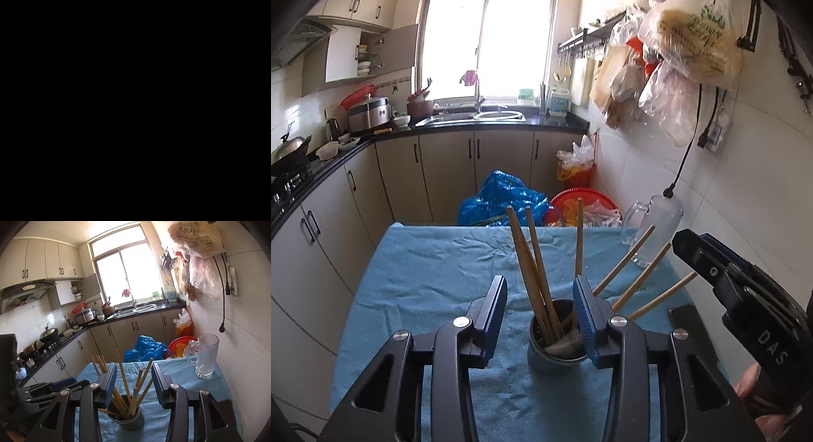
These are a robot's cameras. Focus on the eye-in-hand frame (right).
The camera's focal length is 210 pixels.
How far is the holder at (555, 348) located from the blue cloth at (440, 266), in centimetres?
It's about 28.2 centimetres.

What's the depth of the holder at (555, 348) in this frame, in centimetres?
19.8 centimetres.

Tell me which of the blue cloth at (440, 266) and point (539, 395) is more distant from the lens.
The blue cloth at (440, 266), by depth.

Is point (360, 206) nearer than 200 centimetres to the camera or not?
Yes.

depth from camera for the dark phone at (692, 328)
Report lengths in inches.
Somewhere near 11.7 inches.

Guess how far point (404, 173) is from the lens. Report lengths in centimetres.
Looks like 119.3 centimetres.

